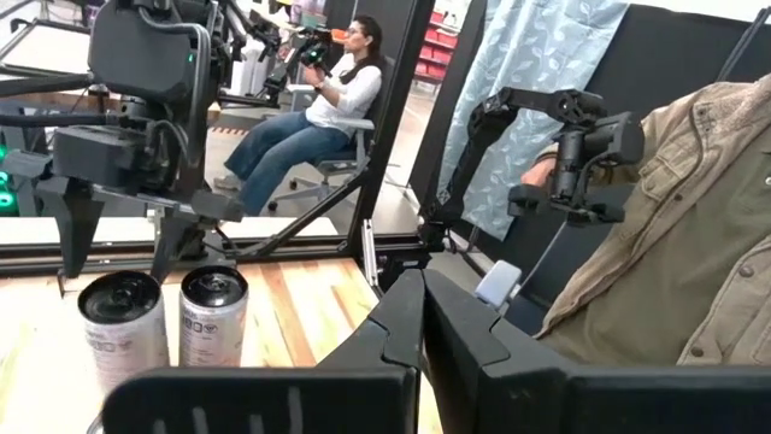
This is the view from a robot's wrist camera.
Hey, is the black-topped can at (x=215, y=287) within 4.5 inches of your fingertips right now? nope
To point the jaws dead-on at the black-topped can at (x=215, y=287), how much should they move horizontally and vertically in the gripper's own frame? 6.3 inches left / 4.5 inches down
